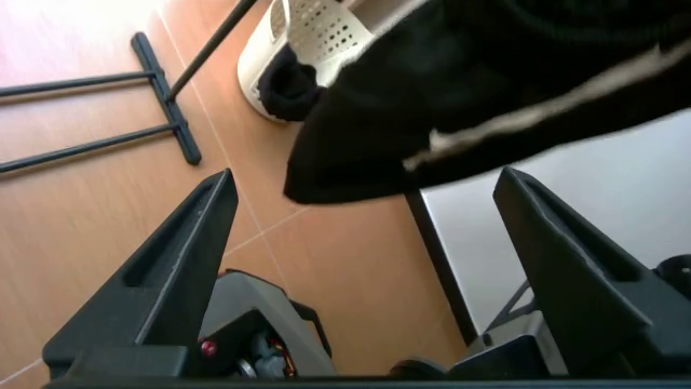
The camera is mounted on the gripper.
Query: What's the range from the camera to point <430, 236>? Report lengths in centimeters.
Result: 178.0 cm
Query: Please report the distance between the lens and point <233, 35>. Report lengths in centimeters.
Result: 125.3 cm
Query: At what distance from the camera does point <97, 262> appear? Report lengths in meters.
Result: 0.835 m
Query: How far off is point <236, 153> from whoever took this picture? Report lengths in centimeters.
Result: 115.7 cm
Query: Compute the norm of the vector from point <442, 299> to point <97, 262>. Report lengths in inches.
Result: 59.5 in
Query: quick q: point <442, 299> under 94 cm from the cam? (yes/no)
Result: no
